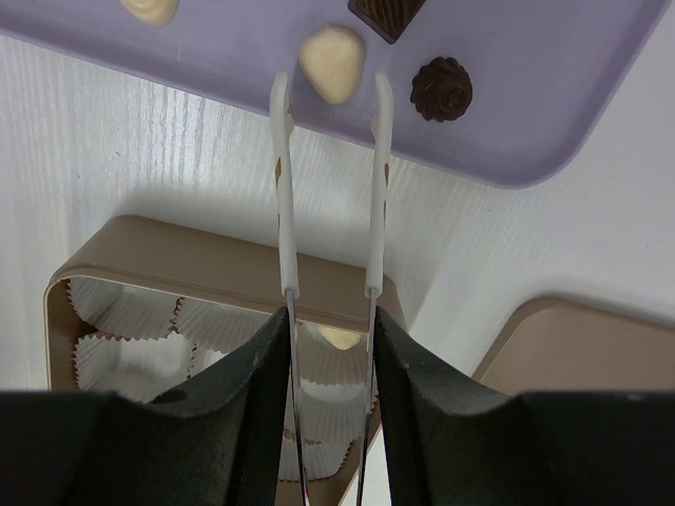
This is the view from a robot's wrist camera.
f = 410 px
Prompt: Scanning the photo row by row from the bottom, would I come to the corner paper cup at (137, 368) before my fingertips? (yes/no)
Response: Yes.

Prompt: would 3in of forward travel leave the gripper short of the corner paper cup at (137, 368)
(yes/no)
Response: No.

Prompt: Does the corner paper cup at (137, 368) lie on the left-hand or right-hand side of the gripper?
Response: left

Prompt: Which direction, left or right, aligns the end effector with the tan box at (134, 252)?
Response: left

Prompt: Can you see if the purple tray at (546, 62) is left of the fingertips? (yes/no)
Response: No.

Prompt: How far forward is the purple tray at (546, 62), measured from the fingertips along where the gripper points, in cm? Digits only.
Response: 11.8

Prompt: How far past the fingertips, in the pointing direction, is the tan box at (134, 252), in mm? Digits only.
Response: 52

